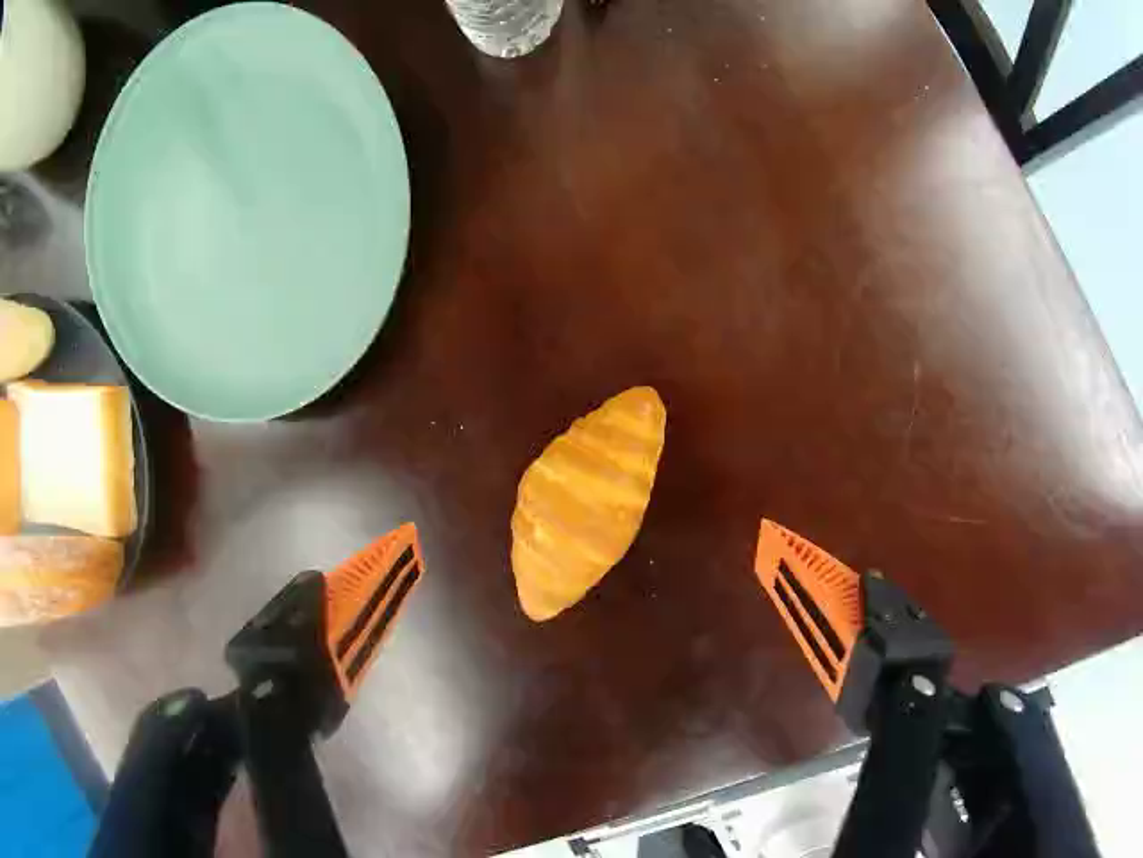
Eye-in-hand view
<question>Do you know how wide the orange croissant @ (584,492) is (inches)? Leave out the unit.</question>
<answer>2.5</answer>
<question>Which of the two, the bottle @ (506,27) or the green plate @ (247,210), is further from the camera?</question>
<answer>green plate</answer>
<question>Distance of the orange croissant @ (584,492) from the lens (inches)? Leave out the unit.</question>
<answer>8.2</answer>
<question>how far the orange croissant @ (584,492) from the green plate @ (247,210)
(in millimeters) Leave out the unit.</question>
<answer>282</answer>
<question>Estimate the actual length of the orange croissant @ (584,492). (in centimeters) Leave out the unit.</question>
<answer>11.3</answer>
